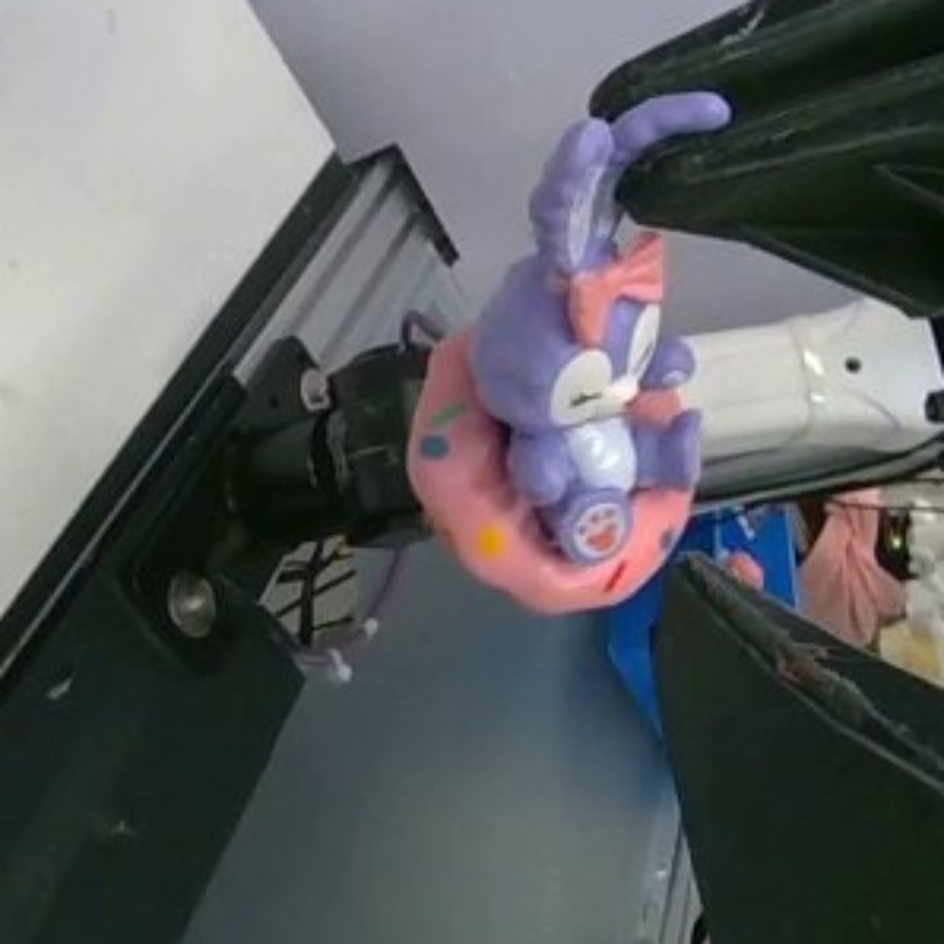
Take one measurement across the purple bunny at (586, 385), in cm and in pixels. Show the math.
True size ≈ 7.6 cm
Endpoints: (571, 558), (609, 126)
Size in the image = √((609 − 571)² + (558 − 126)²) = 434 px
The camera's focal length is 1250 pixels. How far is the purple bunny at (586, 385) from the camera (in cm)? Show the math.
Distance = focal length × true size / size in the image = 1250 × 7.6 / 434 = 21.9 cm
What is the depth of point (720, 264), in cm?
80.9
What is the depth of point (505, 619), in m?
0.817
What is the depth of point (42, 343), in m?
0.546
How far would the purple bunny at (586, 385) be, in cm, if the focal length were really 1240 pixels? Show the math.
Distance = focal length × true size / size in the image = 1240 × 7.6 / 434 = 21.7 cm
